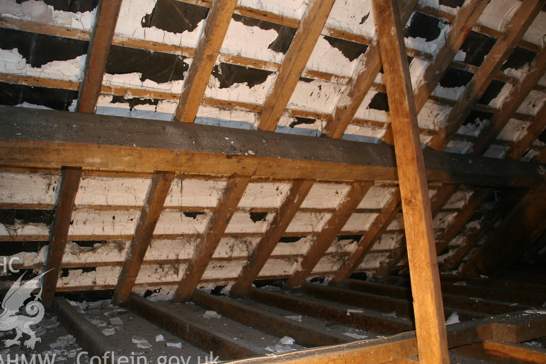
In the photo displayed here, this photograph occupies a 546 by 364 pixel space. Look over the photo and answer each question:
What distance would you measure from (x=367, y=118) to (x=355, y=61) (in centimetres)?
57

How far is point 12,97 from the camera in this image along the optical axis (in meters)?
2.38

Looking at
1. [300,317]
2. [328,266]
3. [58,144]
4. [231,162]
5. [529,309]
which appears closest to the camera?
[58,144]

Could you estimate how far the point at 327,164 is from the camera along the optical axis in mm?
2978

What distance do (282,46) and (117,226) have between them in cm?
196

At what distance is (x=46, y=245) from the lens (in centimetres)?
328

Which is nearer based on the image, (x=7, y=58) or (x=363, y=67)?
(x=7, y=58)

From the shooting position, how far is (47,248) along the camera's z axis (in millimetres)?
3296

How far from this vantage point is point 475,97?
3.51m

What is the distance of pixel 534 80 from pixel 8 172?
4.18m

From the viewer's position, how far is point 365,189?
3.88 metres

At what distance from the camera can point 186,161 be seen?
249 cm

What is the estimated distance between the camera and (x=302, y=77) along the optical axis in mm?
2941

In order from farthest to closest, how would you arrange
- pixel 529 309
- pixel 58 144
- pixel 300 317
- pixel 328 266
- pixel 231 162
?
pixel 328 266 → pixel 300 317 → pixel 529 309 → pixel 231 162 → pixel 58 144

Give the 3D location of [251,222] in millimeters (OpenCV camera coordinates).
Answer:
(-200, 380, 3868)

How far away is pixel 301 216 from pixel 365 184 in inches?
27.1

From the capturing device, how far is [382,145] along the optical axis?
337 cm

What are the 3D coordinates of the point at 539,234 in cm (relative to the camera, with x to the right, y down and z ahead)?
(298, 59, 474)

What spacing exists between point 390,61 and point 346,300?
2820 mm

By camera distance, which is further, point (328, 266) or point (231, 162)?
point (328, 266)

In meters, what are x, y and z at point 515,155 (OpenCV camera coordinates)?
(2.45, -0.27, 4.27)

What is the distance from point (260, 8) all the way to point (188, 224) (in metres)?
1.91

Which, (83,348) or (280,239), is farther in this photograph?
(280,239)
